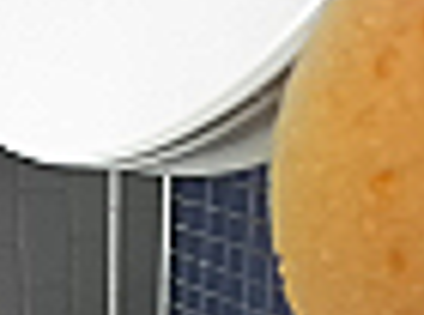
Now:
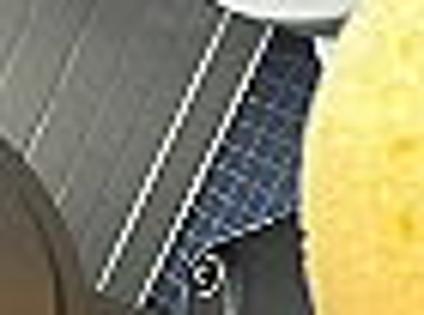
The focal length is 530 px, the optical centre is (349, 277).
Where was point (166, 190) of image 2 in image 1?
[129, 273]
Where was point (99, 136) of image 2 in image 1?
[28, 260]
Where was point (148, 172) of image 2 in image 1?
[100, 267]
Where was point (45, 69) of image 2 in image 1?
out of view
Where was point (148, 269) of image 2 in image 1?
out of view
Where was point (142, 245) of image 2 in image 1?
out of view
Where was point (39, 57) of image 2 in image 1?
out of view
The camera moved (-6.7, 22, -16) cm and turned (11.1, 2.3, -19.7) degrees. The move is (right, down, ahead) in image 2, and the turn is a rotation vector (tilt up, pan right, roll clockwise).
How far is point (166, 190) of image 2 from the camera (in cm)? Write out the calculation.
In image 1: (129, 273)
Lens distortion: small
With the camera's turn undone = (129, 273) rotated by (-11.1, -2.3, 19.7) degrees = (100, 296)
Parallax in y = 296 − 190 = 106 px
Pixels from centre = 296 − 277 = 19 px
Depth = (focal length × move down − pixels from centre × move ahead) / parallax = (530 × 22 − 19 × (-16)) / 106 = (11660 − (-304)) / 106 = 11964 / 106 = 112.9 cm
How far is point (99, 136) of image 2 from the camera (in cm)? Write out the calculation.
In image 1: (28, 260)
Lens distortion: small
With the camera's turn undone = (28, 260) rotated by (-11.1, -2.3, 19.7) degrees = (9, 248)
Parallax in y = 248 − 136 = 112 px
Pixels from centre = 248 − 277 = -29 px
Depth = (focal length × move down − pixels from centre × move ahead) / parallax = (530 × 22 − (-29) × (-16)) / 112 = (11660 − 464) / 112 = 11196 / 112 = 100.0 cm
